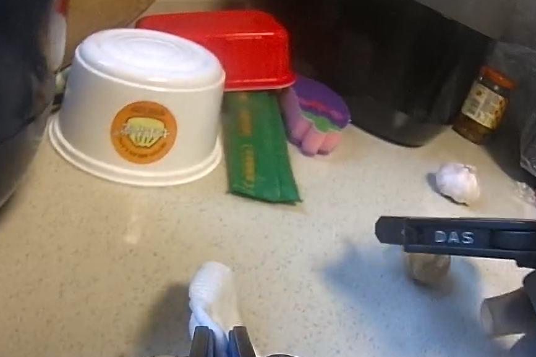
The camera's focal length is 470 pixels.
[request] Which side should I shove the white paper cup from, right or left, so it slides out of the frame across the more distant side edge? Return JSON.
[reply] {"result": "left"}
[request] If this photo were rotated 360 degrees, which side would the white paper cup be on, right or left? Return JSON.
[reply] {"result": "left"}
